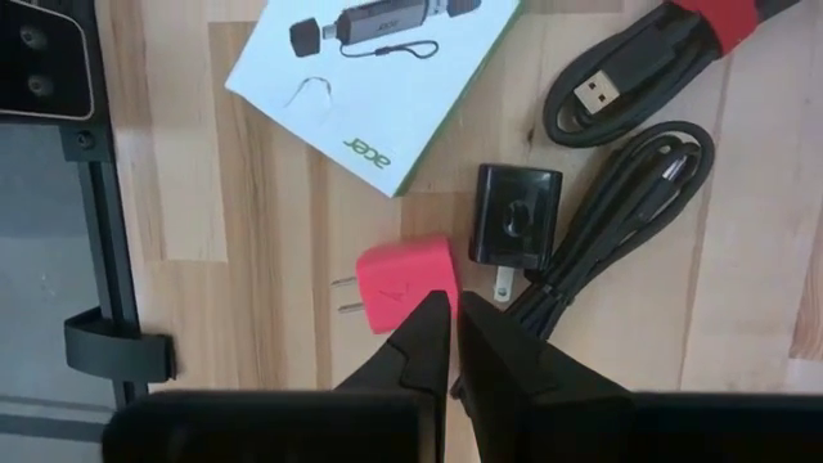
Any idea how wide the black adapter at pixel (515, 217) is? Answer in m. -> I'd say 0.032 m.
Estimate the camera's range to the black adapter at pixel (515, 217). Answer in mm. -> Depth: 159 mm.
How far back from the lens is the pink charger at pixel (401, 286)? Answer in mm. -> Roughly 166 mm.
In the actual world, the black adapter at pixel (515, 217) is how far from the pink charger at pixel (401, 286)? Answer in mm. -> I'd say 51 mm.
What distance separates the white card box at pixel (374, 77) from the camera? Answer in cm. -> Its depth is about 16.7 cm.
